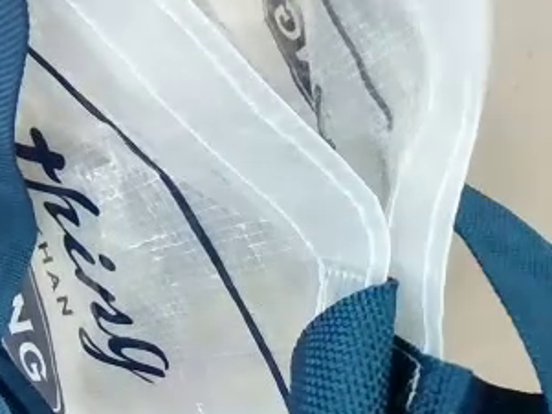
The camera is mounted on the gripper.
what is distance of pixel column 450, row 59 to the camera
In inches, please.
Pixel column 450, row 59 sits about 3.9 in away.
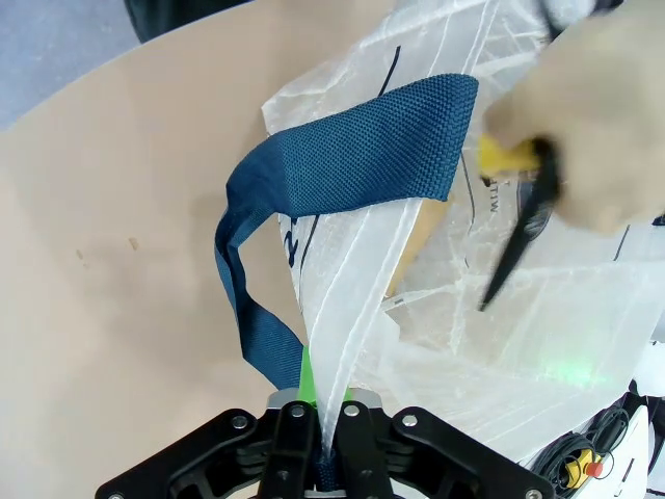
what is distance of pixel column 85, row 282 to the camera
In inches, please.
Pixel column 85, row 282 sits about 9.4 in away.
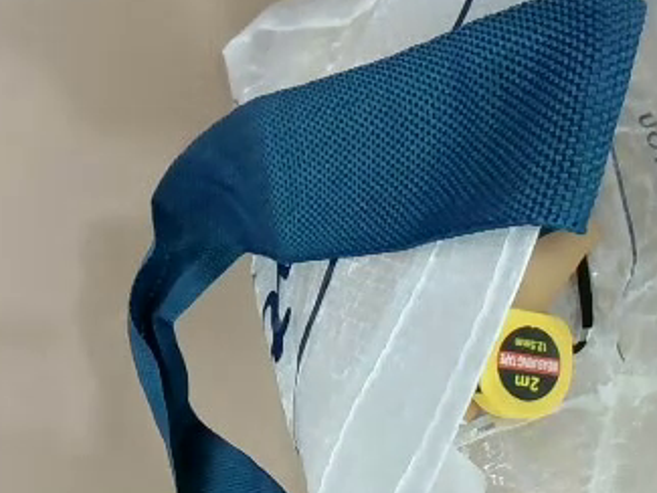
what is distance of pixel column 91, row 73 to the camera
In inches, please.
Pixel column 91, row 73 sits about 11.3 in away.
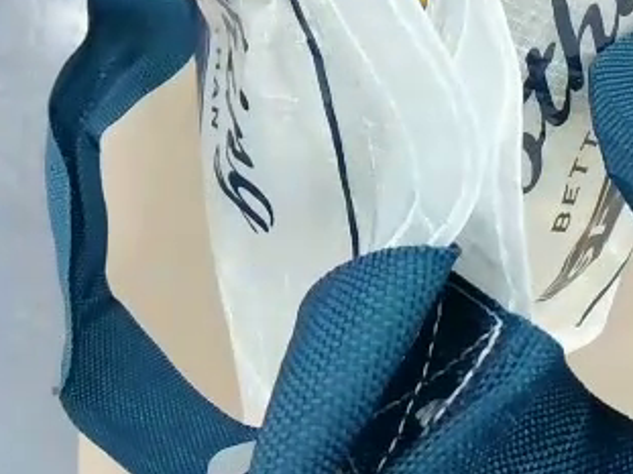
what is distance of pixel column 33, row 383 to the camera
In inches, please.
Pixel column 33, row 383 sits about 56.5 in away.
